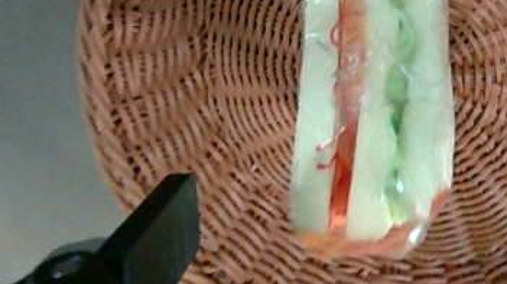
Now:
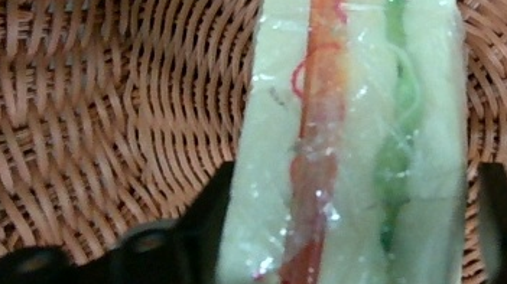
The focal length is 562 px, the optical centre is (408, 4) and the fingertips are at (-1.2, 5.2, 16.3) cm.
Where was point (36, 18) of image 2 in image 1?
[143, 16]
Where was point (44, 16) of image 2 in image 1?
[148, 14]
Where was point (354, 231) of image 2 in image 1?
[375, 118]
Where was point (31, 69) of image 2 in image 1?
[141, 54]
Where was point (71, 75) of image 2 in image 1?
[167, 57]
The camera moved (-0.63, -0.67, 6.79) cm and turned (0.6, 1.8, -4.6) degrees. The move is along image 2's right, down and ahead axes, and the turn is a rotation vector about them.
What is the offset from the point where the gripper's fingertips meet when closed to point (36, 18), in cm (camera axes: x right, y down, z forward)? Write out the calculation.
In image 1: (143, 16)
Lens distortion: small
With the camera's turn undone = (143, 16) rotated by (-0.6, -1.8, 4.6) degrees = (121, 0)
Parallax in x = 121 - 36 = 85 px
Pixels from centre = 121 - 408 = -287 px
Depth = (focal length × move right - pixels from centre × move ahead) / parallax = (562 × (-0.63) - (-287) × 6.79) / 85 = (-354.06 - (-1948.73)) / 85 = 1594.67 / 85 = 18.8 cm
Right of the camera ≈ -12.6 cm
Down from the camera ≈ 0.5 cm
Offset = (right, down, depth) - fingertips = (-12.6, 0.5, 18.8) - (-1.2, 5.2, 16.3) = (-11.4, -4.7, 2.5) cm
Between the fingers? no
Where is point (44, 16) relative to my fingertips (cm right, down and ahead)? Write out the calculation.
In image 1: (148, 14)
Lens distortion: small
With the camera's turn undone = (148, 14) rotated by (-0.6, -1.8, 4.6) degrees = (126, -2)
Parallax in x = 126 - 44 = 82 px
Pixels from centre = 126 - 408 = -282 px
Depth = (focal length × move right - pixels from centre × move ahead) / parallax = (562 × (-0.63) - (-282) × 6.79) / 82 = (-354.06 - (-1914.78)) / 82 = 1560.72 / 82 = 19.0 cm
Right of the camera = (x - centre x) × depth / focal length = (44 - 408) × 19.0 / 562 = -12.3 cm
Down from the camera = (y - centre y) × depth / focal length = (16 - 4) × 19.0 / 562 = 0.4 cm
Offset = (right, down, depth) - fingertips = (-12.3, 0.4, 19.0) - (-1.2, 5.2, 16.3) = (-11.1, -4.8, 2.7) cm
Between the fingers? no
